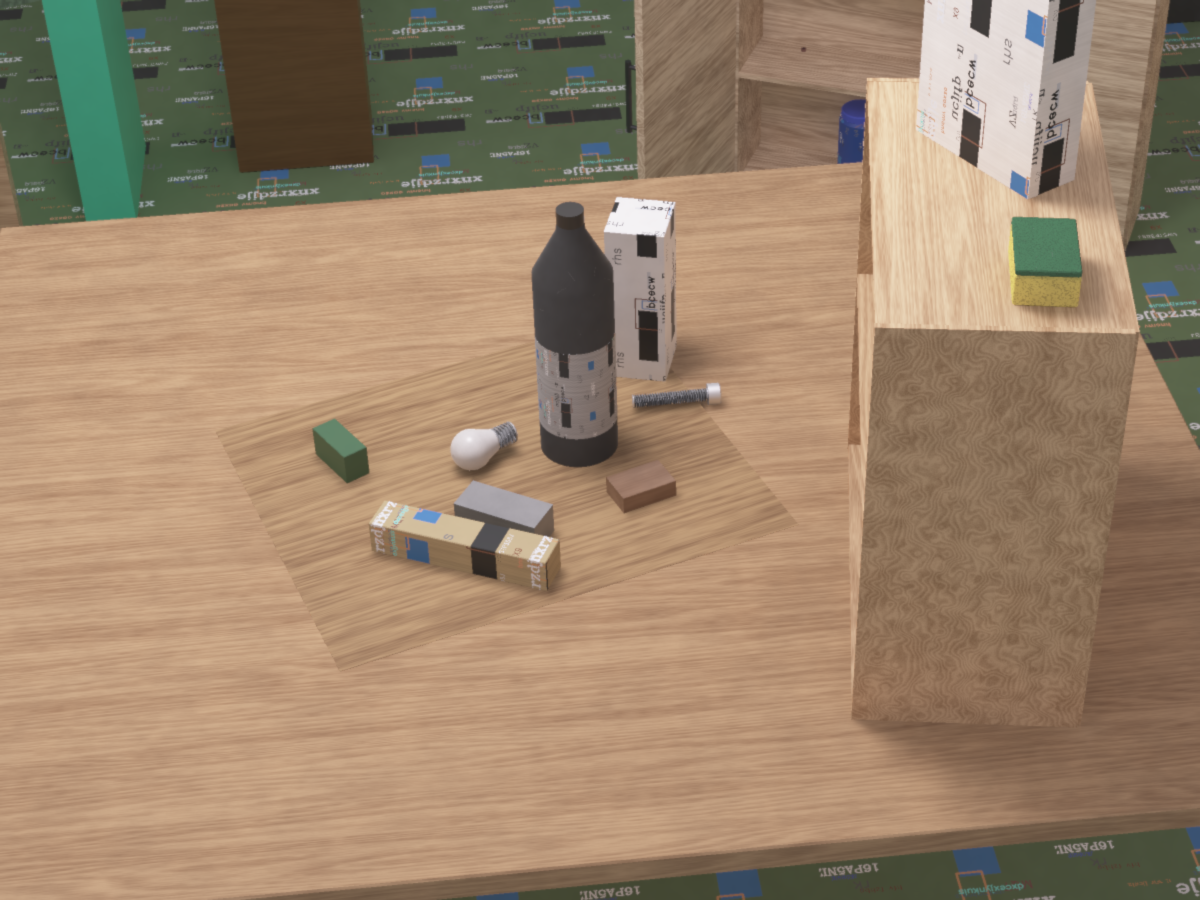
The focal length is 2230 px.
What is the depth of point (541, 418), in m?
2.480
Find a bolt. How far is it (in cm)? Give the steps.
Location: (680, 396)
Edge pixels: (632, 396), (720, 393)
Size in the image = √((720 - 632)² + (396 - 393)²) = 88 px
True size ≈ 10.1 cm
Depth = focal length · true size / size in the image = 2230 · 10.1 / 88 = 255.9 cm
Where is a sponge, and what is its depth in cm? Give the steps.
Location: (1044, 262)
Edge pixels: (1009, 262), (1080, 262)
Size in the image = 1080 - 1009 = 71 px
True size ≈ 6.0 cm
Depth = focal length · true size / size in the image = 2230 · 6.0 / 71 = 188.5 cm
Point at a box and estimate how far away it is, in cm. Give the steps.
Location: (643, 286)
Edge pixels: (639, 199), (641, 378)
Size in the image = √((641 - 639)² + (378 - 199)²) = 179 px
True size ≈ 21.4 cm
Depth = focal length · true size / size in the image = 2230 · 21.4 / 179 = 266.6 cm
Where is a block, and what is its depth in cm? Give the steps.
Location: (505, 509)
Edge pixels: (459, 497), (553, 518)
Size in the image = √((553 - 459)² + (518 - 497)²) = 96 px
True size ≈ 10.5 cm
Depth = focal length · true size / size in the image = 2230 · 10.5 / 96 = 243.9 cm
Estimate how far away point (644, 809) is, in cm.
208.4
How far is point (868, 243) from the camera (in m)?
2.332
